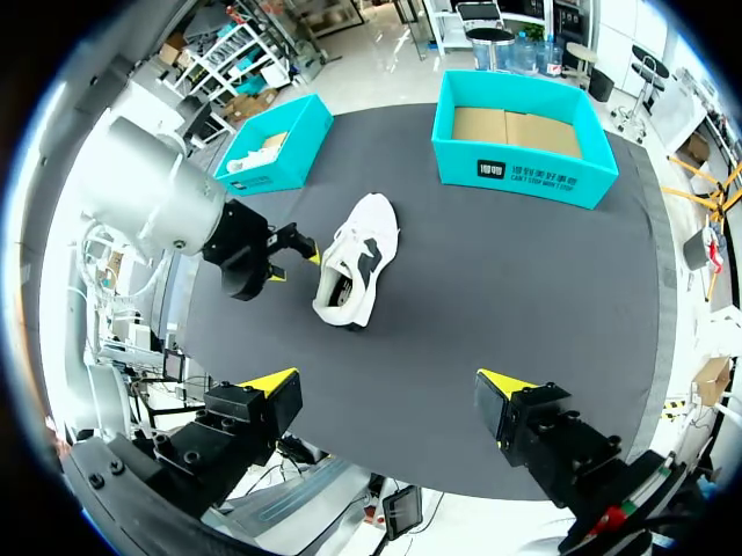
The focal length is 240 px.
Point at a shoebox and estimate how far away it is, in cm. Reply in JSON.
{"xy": [518, 133], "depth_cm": 47.2}
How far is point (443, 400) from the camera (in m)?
0.41
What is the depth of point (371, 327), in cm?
48.9
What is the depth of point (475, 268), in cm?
44.9
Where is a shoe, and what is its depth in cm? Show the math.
Position in the image: (362, 249)
Edges: (328, 248), (382, 270)
Size in pixels = √((382 - 328)² + (270 - 248)²) = 58 px
Physical size ≈ 11.4 cm
Depth = focal length · physical size / size in pixels = 240 · 11.4 / 58 = 47.2 cm
